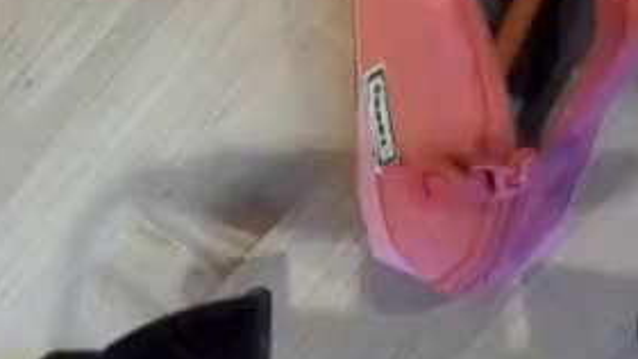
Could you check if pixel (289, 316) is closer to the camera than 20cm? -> No
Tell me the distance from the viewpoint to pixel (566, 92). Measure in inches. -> 10.7in
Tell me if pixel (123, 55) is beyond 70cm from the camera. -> No
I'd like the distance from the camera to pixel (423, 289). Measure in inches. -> 13.4in
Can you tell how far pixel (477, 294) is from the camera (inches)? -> 13.4in
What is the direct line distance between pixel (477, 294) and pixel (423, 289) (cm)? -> 2.2cm
